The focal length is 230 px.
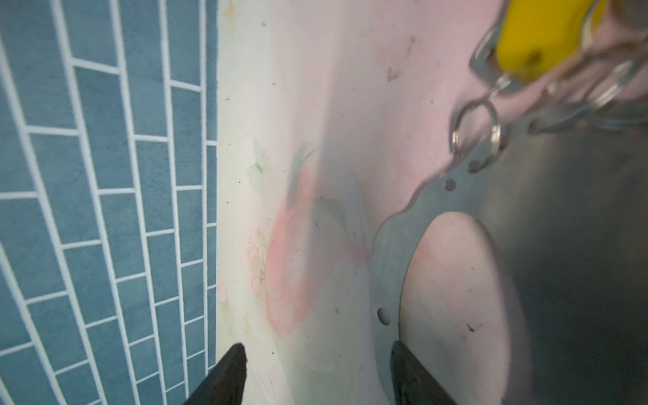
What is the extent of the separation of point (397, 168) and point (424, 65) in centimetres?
4.1

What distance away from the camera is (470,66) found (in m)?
0.084

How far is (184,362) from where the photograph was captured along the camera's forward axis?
45.4 centimetres

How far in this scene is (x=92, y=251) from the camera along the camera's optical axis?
11.40 inches

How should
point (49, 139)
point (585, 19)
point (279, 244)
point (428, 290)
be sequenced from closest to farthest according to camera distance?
1. point (585, 19)
2. point (428, 290)
3. point (279, 244)
4. point (49, 139)

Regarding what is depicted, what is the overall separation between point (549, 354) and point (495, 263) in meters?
0.031

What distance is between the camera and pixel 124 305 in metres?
0.339

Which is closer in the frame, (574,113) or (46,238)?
(574,113)

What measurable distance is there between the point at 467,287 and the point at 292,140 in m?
0.142

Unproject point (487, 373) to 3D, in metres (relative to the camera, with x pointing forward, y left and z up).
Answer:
(0.092, -0.070, -0.057)

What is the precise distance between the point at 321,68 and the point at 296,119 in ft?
0.120

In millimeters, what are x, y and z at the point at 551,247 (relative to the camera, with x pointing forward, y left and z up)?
(74, -77, -8)

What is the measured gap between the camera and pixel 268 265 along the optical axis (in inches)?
9.08

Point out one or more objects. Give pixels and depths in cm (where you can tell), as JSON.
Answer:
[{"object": "band", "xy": [387, 267]}, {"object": "yellow key", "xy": [540, 34], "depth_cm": 7.0}]

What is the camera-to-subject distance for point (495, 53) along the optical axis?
0.079 m

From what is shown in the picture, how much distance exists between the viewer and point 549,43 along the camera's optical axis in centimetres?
6.9

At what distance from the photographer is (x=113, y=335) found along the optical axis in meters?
0.347

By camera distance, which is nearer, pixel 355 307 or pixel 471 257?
pixel 471 257
